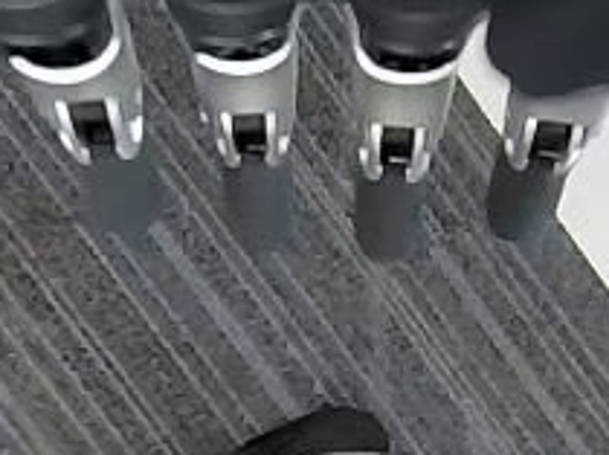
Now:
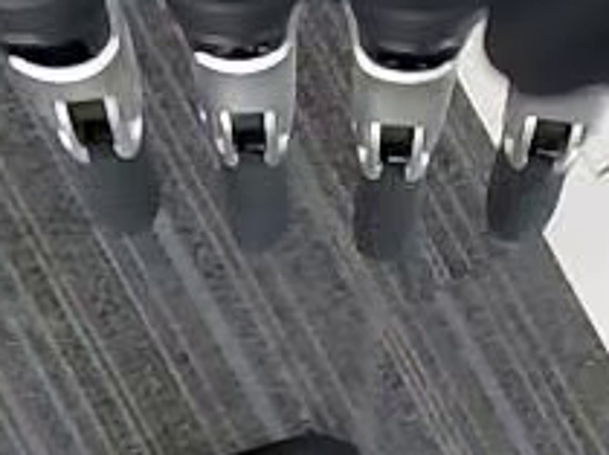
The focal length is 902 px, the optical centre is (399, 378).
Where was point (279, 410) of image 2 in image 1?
[292, 387]
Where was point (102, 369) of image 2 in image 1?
[108, 369]
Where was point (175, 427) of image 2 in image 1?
[190, 419]
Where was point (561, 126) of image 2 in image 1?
on the gripper
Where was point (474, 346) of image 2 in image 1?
[477, 297]
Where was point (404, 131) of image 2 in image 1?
on the gripper
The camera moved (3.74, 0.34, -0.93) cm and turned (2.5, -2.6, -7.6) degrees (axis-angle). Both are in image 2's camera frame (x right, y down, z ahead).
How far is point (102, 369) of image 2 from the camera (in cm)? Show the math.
Same point in image 1: (108, 369)
Lens distortion: small
Without the rotation = (108, 369) rotated by (-2.5, 2.6, 7.6) degrees = (154, 373)
Shift in x = 154 - 102 = 52 px
Pixels from centre = 154 - 399 = -245 px
Depth = (focal length * move right - pixels from centre * move ahead) / shift = (902 * 3.74 - (-245) * (-0.93)) / 52 = (3373.48 - 227.85) / 52 = 3145.63 / 52 = 60.5 cm
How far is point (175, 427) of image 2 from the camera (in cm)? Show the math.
Same point in image 1: (190, 419)
Lens distortion: small
Without the rotation = (190, 419) rotated by (-2.5, 2.6, 7.6) degrees = (226, 433)
Shift in x = 226 - 175 = 51 px
Pixels from centre = 226 - 399 = -173 px
Depth = (focal length * move right - pixels from centre * move ahead) / shift = (902 * 3.74 - (-173) * (-0.93)) / 51 = (3373.48 - 160.89) / 51 = 3212.59 / 51 = 63.0 cm
